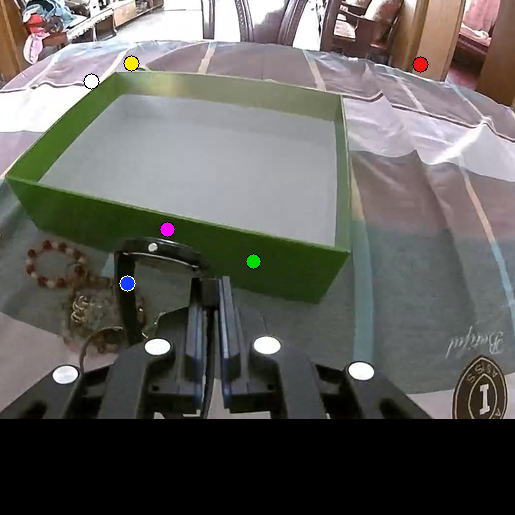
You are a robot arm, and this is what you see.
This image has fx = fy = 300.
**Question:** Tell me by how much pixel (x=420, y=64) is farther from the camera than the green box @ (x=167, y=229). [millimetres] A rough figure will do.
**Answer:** 1550

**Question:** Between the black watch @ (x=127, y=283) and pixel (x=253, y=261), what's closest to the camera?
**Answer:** black watch @ (x=127, y=283)

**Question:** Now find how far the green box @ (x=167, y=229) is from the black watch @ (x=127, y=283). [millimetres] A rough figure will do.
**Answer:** 79

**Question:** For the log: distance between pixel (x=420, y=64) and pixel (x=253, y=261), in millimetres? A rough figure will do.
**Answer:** 2196

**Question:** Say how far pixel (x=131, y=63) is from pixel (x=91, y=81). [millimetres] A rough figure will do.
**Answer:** 92

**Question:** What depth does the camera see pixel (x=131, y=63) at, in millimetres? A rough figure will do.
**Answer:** 518

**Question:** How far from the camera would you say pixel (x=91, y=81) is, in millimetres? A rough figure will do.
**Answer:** 470

